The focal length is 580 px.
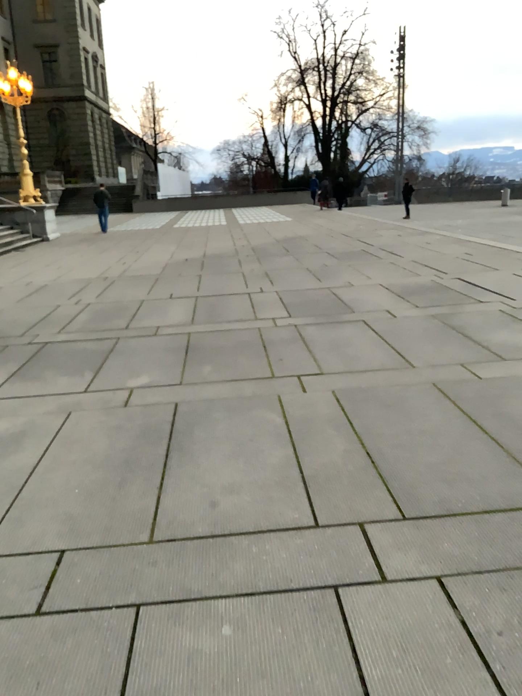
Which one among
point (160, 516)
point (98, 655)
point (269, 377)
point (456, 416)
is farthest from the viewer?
point (269, 377)

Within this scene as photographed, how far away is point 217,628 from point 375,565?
0.68 meters

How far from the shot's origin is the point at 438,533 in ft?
8.23

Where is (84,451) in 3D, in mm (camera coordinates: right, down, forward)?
(-1057, 668, 3494)

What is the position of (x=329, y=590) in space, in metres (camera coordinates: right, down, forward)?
(0.26, 0.94, 2.19)

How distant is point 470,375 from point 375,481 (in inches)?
71.1

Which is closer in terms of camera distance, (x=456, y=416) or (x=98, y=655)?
(x=98, y=655)

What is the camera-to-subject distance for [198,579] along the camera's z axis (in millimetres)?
2299

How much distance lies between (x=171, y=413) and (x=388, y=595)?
2.21m

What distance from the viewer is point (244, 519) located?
2695 mm

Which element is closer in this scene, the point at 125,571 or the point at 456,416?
the point at 125,571

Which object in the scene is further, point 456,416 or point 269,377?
point 269,377

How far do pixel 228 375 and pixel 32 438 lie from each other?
1.60 m

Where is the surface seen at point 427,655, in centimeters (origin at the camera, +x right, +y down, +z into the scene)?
(54, 102, 188)

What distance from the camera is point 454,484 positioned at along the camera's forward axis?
2.90 meters

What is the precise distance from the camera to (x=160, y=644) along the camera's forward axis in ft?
6.49

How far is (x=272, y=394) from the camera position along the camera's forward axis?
14.0 ft

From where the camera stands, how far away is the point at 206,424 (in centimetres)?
381

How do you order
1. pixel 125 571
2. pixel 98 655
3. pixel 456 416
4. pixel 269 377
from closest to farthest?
1. pixel 98 655
2. pixel 125 571
3. pixel 456 416
4. pixel 269 377

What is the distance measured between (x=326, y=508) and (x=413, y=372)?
2.07 m

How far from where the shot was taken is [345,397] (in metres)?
4.14

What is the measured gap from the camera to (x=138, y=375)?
190 inches

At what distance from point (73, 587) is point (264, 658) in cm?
85
